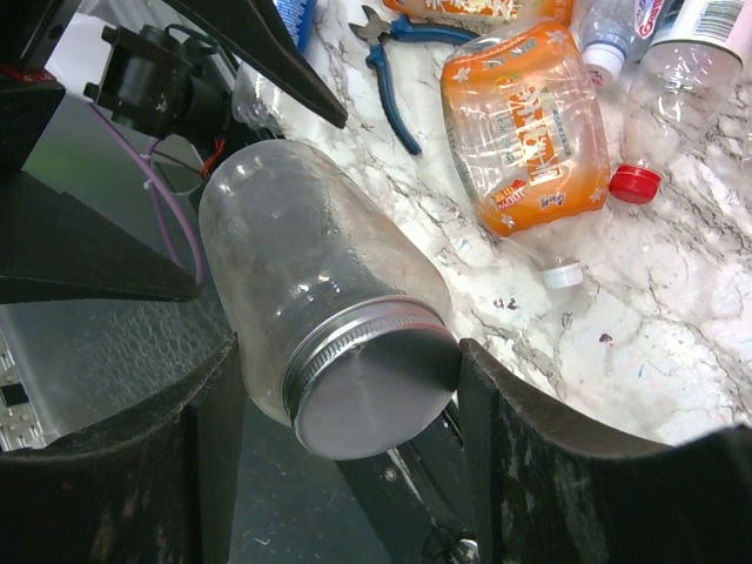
### Which would take fewer copies to span the length of a table: the bottle at column 523, row 120 or the red cap at column 632, row 185?
[A] the bottle [B] the red cap
A

### Which half of the photo would a careless crop have to discard to lose the bottle at column 523, row 120, left or right?
[A] left [B] right
B

